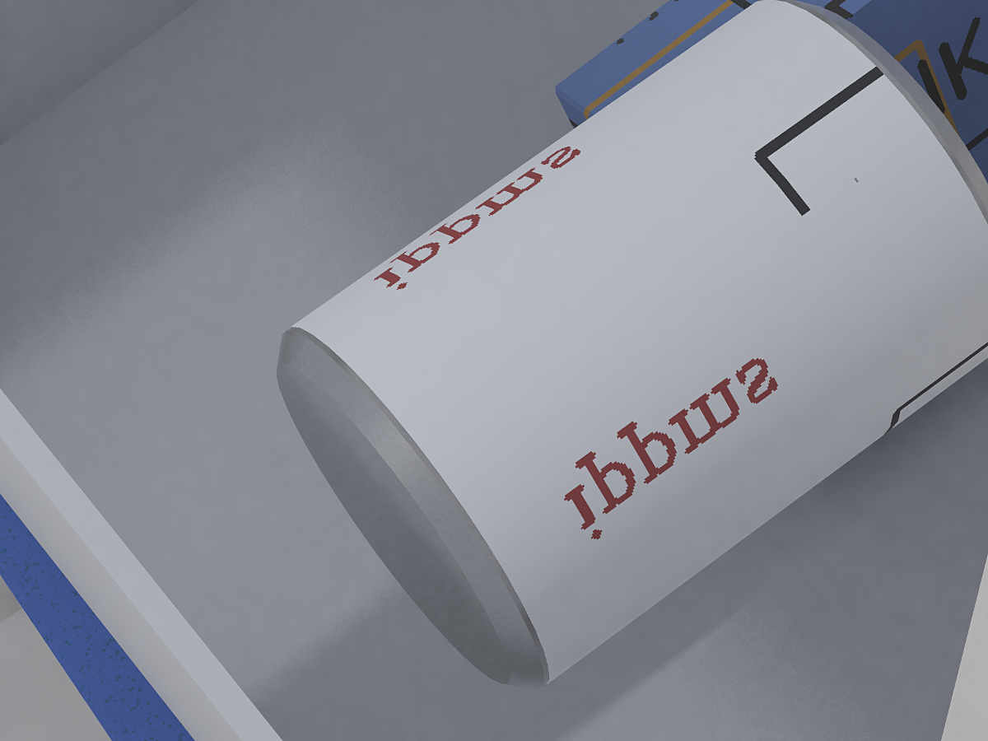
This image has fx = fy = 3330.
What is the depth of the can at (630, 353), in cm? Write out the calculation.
True size ≈ 12.6 cm
Endpoints: (368, 541), (951, 125)
Size in pixels = sqrt((951 - 368)^2 + (541 - 125)^2) = 716 px
Depth = focal length * true size / size in pixels = 3330 * 12.6 / 716 = 58.6 cm
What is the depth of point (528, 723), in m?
0.67
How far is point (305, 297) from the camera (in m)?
0.71
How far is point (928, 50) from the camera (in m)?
0.63
